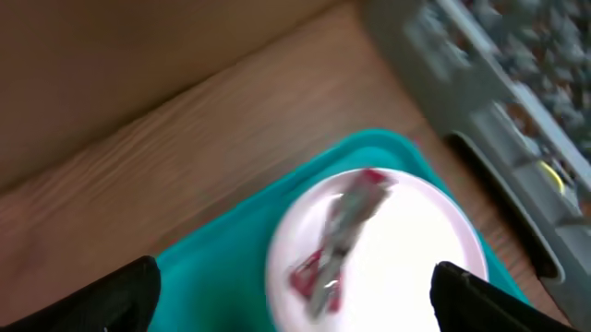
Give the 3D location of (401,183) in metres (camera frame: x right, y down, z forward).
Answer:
(0.095, 0.015, 0.273)

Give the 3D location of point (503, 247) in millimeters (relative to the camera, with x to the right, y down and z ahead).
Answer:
(196, 76, 282)

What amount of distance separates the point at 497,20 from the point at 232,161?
11.96 inches

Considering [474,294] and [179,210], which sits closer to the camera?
[474,294]

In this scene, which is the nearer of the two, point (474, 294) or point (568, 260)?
point (474, 294)

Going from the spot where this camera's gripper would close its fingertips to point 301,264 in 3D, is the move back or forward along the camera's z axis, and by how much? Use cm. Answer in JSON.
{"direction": "forward", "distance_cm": 16.8}

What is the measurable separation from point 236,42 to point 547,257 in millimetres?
336

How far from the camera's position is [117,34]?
20.9cm

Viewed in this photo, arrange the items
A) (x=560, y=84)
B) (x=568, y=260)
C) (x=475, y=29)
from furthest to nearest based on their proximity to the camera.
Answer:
(x=560, y=84) > (x=568, y=260) > (x=475, y=29)

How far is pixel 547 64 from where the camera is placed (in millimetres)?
295

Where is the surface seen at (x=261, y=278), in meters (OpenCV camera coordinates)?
(-0.033, 0.104, 0.279)

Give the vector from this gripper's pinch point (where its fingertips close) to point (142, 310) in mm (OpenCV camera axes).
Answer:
(-43, 7, -10)

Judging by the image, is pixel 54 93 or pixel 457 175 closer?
pixel 54 93

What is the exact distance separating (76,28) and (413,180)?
0.911 feet

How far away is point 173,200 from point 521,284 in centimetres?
34.1

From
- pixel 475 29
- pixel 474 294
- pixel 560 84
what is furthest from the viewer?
pixel 560 84

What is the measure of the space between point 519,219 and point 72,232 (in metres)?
0.418

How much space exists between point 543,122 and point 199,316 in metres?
0.314

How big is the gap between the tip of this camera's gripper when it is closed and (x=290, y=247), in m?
0.171

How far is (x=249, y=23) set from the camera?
27.4cm

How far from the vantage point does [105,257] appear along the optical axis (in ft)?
0.944

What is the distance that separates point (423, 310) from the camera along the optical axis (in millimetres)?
262

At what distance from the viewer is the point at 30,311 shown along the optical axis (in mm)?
280

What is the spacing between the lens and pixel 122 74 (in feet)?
0.807

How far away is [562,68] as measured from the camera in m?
0.294

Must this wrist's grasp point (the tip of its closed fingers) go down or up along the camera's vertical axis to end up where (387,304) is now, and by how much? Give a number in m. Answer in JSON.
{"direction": "down", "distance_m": 0.088}

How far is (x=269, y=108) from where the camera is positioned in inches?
12.29
